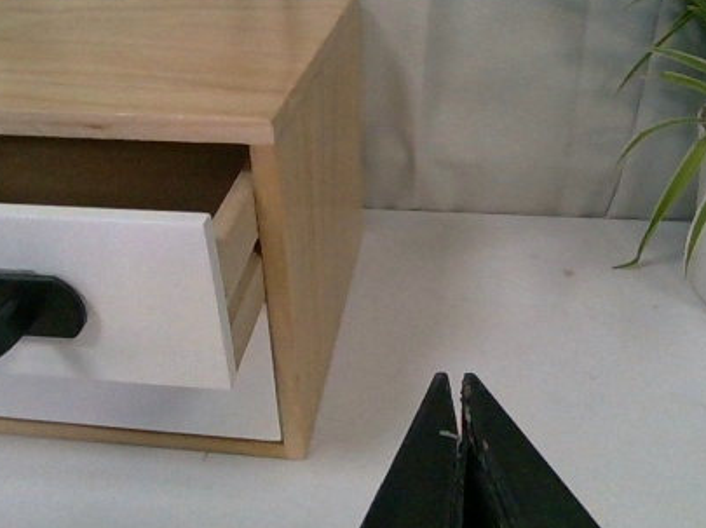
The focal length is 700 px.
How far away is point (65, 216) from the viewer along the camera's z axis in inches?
9.80

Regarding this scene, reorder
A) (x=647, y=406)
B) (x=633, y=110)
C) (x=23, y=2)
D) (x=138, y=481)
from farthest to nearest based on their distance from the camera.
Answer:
(x=633, y=110)
(x=23, y=2)
(x=647, y=406)
(x=138, y=481)

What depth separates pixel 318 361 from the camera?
0.429m

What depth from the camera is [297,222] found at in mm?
342

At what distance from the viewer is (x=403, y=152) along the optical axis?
60.6cm

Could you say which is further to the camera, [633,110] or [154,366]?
[633,110]

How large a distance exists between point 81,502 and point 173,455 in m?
0.053

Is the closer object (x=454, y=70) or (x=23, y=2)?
(x=23, y=2)

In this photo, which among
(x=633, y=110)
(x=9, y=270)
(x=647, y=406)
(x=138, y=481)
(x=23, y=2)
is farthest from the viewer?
(x=633, y=110)

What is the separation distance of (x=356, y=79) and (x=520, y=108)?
0.467 feet

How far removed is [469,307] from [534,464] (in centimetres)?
45.1

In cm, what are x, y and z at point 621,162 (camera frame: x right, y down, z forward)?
(23.1, -8.7, 58.4)

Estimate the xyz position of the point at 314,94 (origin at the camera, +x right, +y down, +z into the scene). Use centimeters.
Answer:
(-2.0, -9.1, 37.1)

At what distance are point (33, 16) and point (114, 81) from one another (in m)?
0.167

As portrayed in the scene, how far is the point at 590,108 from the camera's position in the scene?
0.559m

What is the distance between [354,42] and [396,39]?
4.7 centimetres

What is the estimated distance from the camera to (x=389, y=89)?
566mm

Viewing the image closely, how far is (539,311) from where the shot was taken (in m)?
0.519

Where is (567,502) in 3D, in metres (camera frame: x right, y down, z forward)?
(0.023, 0.025, 0.073)

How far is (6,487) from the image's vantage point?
1.313 feet

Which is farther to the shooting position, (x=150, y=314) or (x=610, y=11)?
(x=610, y=11)

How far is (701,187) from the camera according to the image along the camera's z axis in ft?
1.577

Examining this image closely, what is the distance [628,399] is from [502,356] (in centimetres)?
8.6
